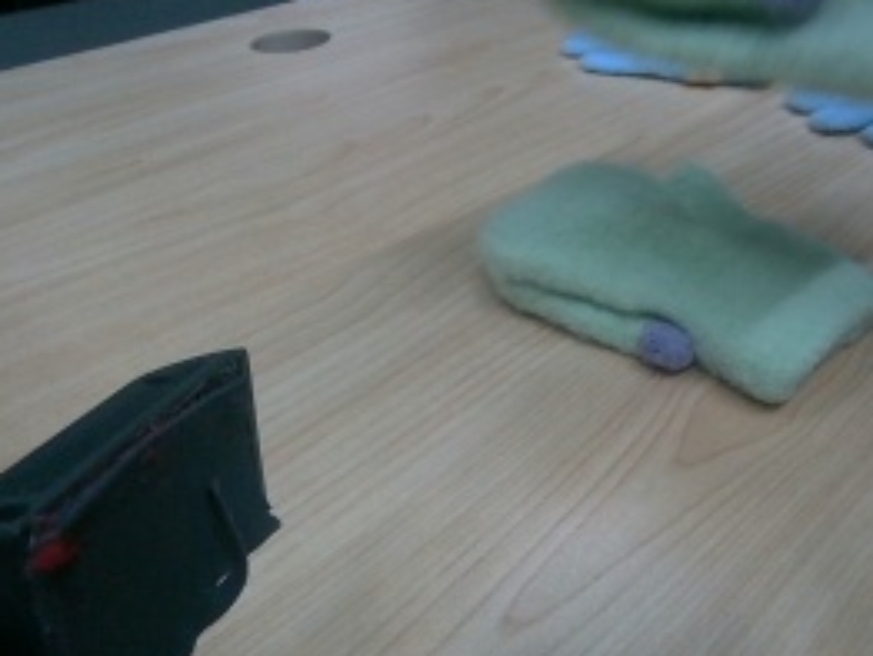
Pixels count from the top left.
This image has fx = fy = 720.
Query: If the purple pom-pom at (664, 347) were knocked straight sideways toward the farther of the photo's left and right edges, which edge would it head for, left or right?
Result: left
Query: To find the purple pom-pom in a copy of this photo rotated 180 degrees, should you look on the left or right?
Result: left
